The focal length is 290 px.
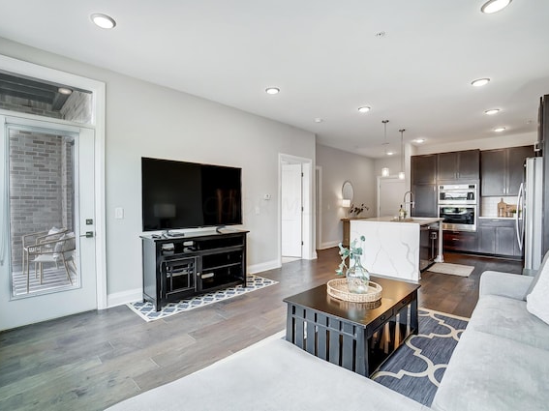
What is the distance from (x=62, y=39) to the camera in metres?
2.57

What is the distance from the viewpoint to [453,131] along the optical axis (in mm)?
6057

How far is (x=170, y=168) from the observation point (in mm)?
3543

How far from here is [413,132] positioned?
6.20 m

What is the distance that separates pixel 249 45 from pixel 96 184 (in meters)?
2.18

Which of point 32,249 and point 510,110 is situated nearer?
point 32,249

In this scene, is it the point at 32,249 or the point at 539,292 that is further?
the point at 32,249

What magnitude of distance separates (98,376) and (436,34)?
12.6ft

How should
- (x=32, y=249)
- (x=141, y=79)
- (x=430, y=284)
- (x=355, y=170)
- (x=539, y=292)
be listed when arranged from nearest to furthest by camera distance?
(x=539, y=292) → (x=32, y=249) → (x=141, y=79) → (x=430, y=284) → (x=355, y=170)

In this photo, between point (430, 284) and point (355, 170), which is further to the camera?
point (355, 170)

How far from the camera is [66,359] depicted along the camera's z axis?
2183 millimetres

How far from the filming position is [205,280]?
149 inches

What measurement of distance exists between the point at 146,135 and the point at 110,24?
1.34 m

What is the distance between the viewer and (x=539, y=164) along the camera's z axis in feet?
10.9

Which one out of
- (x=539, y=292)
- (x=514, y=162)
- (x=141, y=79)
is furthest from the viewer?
(x=514, y=162)

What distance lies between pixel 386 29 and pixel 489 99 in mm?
2723

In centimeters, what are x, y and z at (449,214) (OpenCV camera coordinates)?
(409, 20, 685)

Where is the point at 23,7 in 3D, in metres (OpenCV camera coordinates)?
(-1.93, -1.53, 2.14)

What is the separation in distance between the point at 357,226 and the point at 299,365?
387cm

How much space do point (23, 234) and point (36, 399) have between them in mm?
1657

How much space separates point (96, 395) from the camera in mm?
1792

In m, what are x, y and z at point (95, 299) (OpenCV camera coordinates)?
(-2.00, 1.05, 3.13)

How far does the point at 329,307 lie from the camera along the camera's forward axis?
2037 mm
